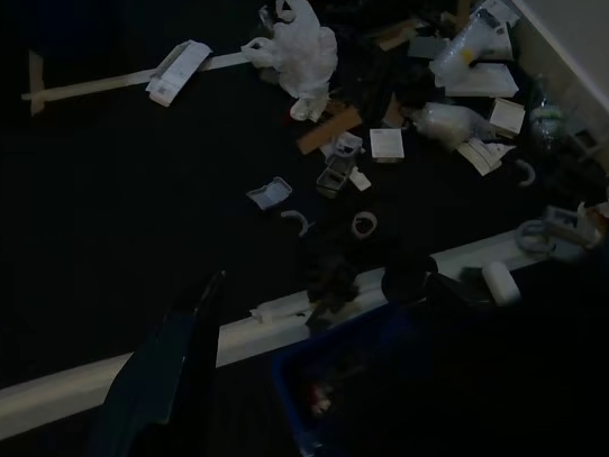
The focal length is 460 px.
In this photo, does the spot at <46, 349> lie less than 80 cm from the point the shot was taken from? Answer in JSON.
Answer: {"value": true}
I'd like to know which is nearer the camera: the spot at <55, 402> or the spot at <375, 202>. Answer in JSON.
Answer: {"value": "spot at <55, 402>"}
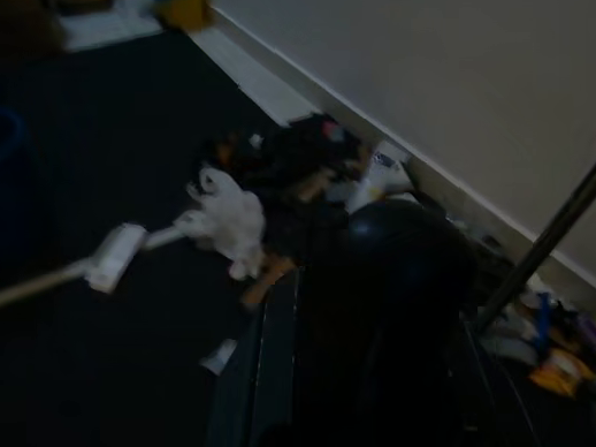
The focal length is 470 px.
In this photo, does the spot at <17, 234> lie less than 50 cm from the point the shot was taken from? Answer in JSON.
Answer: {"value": false}
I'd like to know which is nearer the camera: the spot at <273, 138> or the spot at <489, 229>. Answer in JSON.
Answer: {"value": "spot at <489, 229>"}
